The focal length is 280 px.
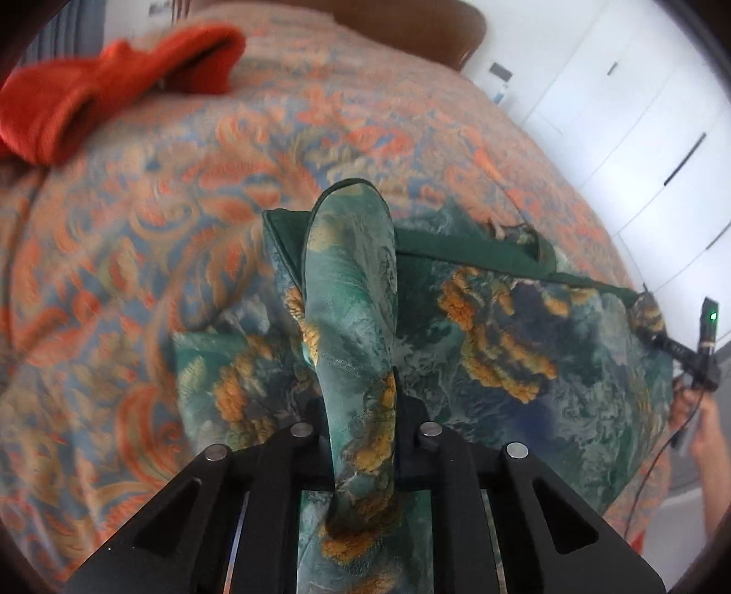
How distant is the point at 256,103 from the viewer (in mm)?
319

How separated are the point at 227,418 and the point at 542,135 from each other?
2.34m

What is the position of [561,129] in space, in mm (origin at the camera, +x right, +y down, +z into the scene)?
(1398, -1203, 1315)

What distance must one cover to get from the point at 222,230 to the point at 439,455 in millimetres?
220

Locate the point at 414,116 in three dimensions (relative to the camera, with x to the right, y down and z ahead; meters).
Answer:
(0.100, -0.358, 0.451)

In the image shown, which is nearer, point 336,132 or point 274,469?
point 274,469

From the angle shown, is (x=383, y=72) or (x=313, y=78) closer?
(x=313, y=78)

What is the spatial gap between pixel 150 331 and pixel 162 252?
0.209 feet

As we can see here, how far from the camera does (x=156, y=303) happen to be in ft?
0.53

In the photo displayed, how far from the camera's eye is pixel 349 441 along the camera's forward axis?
0.07m

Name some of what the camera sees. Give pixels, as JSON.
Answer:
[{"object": "red cloth", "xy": [113, 77]}, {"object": "green floral garment", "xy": [526, 343]}]

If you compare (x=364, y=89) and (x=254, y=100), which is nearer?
(x=254, y=100)

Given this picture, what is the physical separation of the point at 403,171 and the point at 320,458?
0.33 meters

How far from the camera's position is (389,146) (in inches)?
13.56

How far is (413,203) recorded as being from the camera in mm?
281

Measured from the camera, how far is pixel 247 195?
233mm

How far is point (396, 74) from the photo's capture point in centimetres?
69.0

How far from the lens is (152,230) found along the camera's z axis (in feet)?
0.59
